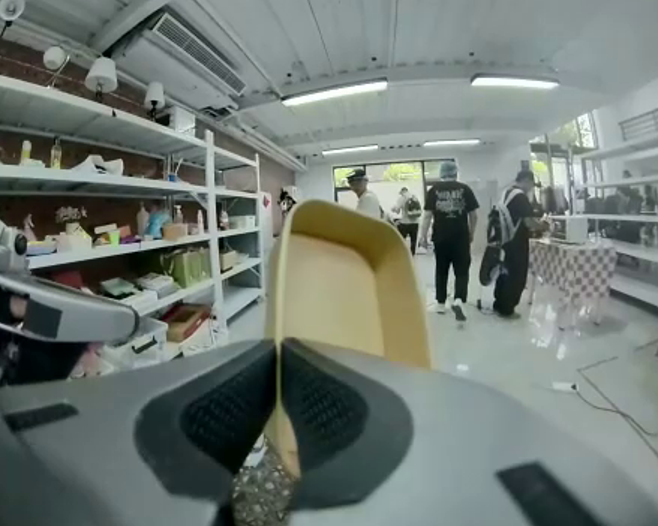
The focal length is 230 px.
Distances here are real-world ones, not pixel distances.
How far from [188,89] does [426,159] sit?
5.141m

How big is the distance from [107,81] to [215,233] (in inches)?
57.18

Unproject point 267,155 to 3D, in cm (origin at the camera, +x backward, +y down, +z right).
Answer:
(-417.4, -222.0, -121.2)

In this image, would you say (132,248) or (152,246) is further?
(152,246)

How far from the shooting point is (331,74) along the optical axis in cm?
222.9

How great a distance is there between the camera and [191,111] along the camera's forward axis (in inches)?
77.32

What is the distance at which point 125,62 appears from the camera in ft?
3.012

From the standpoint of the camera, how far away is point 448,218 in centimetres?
217.3

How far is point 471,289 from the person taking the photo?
3.106m

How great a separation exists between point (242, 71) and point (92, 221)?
2267mm

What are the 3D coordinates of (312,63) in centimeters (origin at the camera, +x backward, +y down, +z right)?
(-196.7, -222.1, -8.0)

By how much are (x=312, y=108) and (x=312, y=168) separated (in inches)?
99.81

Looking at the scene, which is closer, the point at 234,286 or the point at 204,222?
the point at 204,222

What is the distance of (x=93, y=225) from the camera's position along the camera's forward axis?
114.1 centimetres

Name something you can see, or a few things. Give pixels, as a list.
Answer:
- container [348, 279]

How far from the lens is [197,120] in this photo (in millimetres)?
2191

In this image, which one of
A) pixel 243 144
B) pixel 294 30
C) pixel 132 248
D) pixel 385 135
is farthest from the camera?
pixel 385 135

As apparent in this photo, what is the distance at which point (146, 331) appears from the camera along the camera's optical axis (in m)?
1.118
